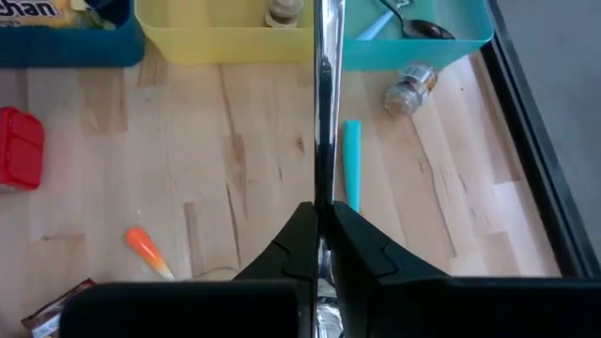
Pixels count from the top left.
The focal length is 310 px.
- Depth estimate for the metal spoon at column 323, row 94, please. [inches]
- 3.7 inches
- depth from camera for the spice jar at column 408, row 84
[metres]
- 0.338 metres
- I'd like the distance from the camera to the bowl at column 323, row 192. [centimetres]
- 10.0 centimetres
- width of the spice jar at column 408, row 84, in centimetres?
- 3.7 centimetres
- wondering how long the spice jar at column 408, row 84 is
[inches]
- 2.6 inches
